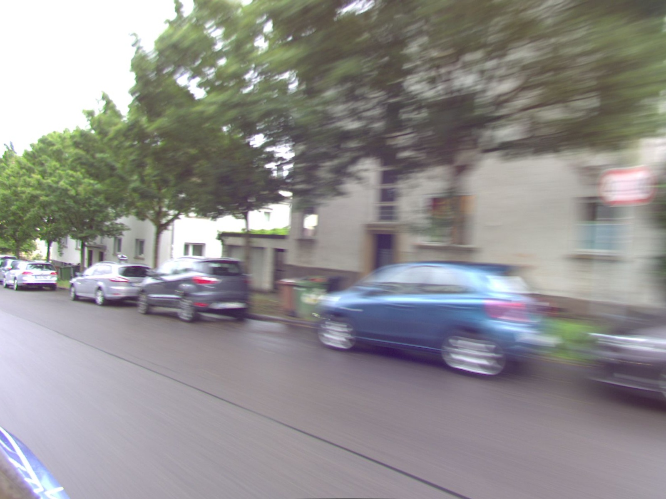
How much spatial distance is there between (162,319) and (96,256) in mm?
26116

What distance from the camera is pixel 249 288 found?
11.2 m

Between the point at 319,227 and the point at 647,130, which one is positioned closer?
the point at 647,130

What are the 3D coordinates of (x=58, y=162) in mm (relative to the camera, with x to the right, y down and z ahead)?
(-16675, -5130, 25980)

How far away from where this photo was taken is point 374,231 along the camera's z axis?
46.7 ft

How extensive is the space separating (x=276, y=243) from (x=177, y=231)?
10.0 metres

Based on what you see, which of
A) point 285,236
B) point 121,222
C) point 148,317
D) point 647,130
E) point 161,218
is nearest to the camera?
point 647,130

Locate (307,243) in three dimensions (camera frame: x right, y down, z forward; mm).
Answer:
(-1017, -220, 16713)

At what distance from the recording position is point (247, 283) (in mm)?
11154

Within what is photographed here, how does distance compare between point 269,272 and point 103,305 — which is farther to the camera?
point 269,272

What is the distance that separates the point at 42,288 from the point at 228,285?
54.1ft

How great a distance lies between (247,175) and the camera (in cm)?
1395

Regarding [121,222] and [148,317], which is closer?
[148,317]

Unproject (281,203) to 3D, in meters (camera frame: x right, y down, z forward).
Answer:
(-1.63, -1.42, 13.25)

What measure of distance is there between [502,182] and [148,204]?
14.7m

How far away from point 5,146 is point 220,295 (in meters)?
37.0

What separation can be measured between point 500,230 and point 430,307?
22.0 ft

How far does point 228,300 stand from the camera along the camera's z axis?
420 inches

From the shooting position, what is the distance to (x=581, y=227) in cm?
1007

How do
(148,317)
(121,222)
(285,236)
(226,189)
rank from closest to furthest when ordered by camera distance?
(148,317) → (226,189) → (285,236) → (121,222)

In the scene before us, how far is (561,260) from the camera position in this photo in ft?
33.6

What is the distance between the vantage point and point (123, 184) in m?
17.7

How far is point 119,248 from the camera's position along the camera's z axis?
103 feet
